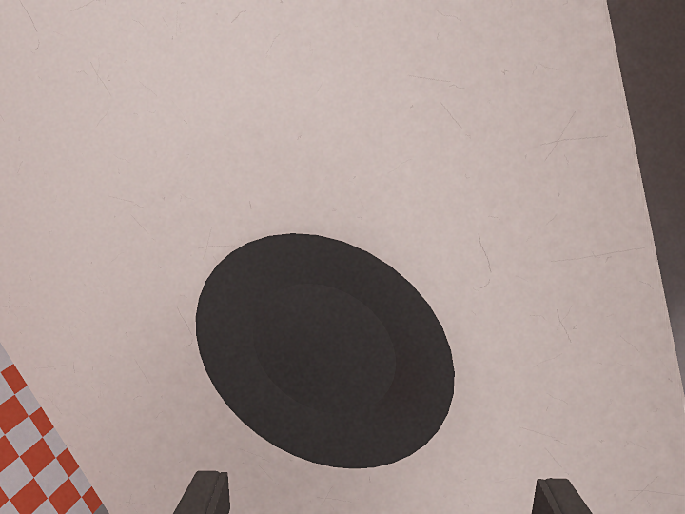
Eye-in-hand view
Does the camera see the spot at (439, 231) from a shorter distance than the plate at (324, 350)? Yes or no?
Yes
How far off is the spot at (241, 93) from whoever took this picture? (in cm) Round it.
33 centimetres
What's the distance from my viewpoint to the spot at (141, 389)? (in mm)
485 millimetres
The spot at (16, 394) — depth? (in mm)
660 millimetres
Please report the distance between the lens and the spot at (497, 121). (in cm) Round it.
29 centimetres
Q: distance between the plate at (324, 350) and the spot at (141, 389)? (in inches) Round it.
9 inches
